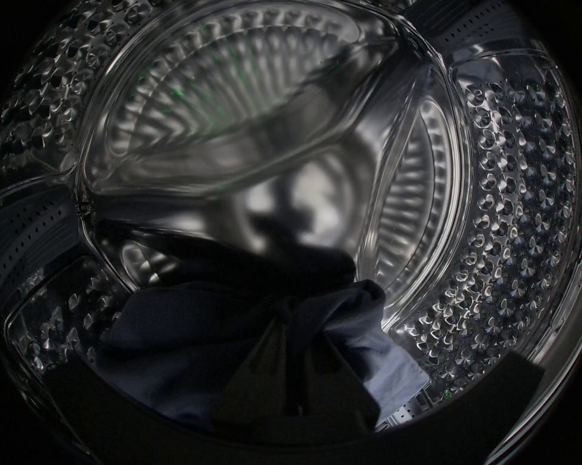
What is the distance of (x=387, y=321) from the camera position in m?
0.21

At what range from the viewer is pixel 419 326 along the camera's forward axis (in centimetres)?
17.0

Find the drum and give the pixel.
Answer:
(515,181)
